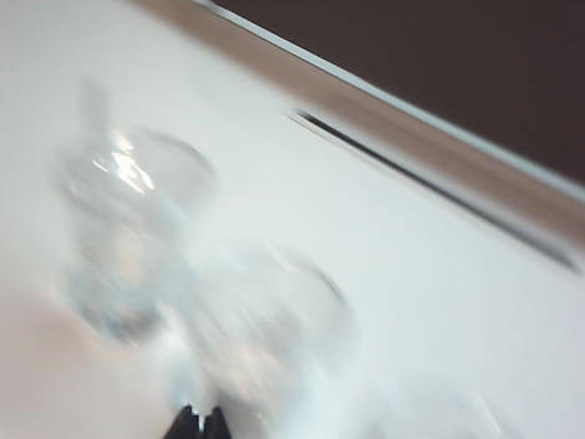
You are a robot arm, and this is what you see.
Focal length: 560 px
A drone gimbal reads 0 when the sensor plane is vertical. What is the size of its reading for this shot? About 39°
